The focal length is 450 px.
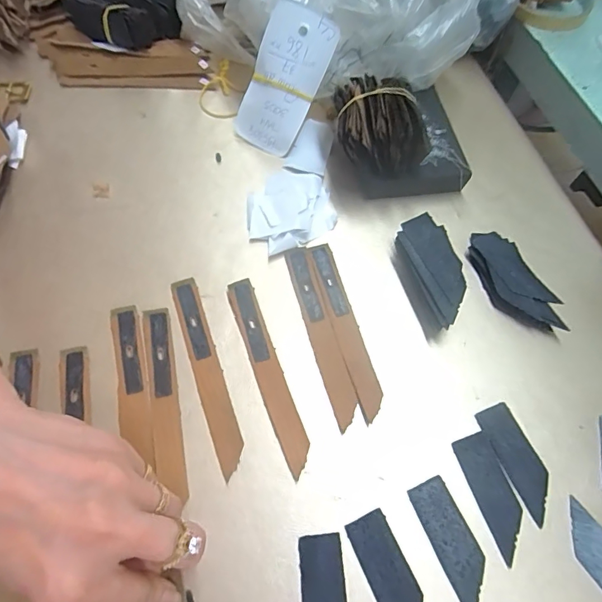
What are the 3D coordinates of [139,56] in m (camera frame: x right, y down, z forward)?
(-0.140, -0.212, 0.387)

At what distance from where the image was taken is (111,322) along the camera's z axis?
28.8 cm

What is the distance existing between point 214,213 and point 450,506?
0.246 m

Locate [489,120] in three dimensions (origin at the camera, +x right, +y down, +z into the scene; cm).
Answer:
(16.5, -15.8, 38.7)

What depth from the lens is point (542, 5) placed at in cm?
39.7

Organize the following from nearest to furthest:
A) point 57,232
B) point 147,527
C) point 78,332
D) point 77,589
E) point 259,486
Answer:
point 77,589 → point 147,527 → point 259,486 → point 78,332 → point 57,232

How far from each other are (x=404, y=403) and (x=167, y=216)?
21.0 cm

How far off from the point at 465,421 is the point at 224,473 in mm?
146

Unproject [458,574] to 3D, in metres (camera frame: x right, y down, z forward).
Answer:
(0.083, 0.144, 0.238)

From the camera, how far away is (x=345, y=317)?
29.9 centimetres

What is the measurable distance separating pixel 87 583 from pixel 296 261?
0.211 m

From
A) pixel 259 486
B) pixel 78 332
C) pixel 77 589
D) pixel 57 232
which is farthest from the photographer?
pixel 57 232

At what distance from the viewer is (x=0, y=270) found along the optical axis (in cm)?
30.3

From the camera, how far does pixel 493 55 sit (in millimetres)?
423

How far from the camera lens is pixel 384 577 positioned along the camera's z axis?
0.236 m

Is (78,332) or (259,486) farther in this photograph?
(78,332)

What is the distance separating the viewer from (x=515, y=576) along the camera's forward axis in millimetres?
238

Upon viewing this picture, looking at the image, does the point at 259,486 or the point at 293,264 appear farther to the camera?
the point at 293,264

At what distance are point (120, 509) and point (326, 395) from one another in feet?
0.437

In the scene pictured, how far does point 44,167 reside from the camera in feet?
1.139

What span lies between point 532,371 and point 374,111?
8.02 inches

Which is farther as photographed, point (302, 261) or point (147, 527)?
point (302, 261)

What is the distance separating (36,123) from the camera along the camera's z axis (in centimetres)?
36.1
